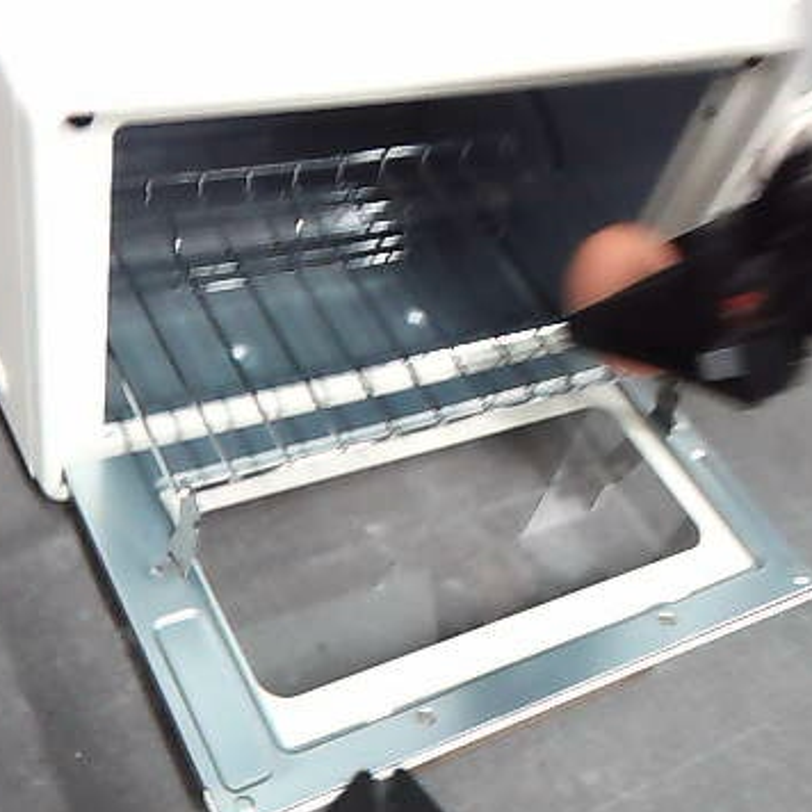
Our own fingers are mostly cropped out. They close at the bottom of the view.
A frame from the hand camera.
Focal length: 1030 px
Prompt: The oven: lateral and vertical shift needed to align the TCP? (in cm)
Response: 11 centimetres left; 6 centimetres up

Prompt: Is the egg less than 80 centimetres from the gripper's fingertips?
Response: yes

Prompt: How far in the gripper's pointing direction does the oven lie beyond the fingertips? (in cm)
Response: 21 centimetres

